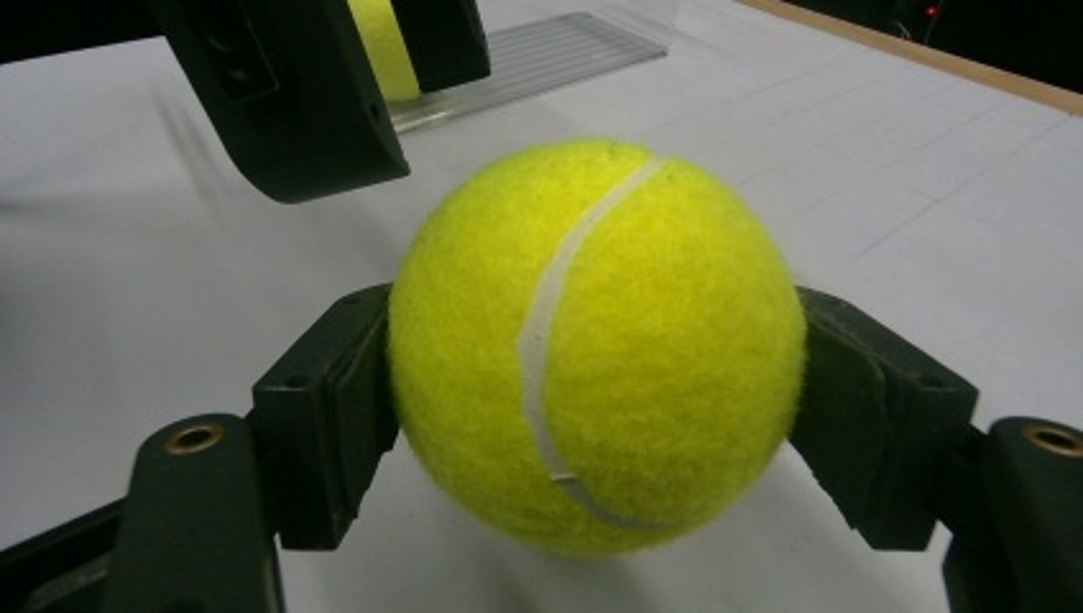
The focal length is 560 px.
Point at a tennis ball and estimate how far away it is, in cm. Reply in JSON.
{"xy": [596, 338], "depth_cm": 5.3}
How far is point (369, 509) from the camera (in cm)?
13.9
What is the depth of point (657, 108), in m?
0.30
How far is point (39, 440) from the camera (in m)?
0.15
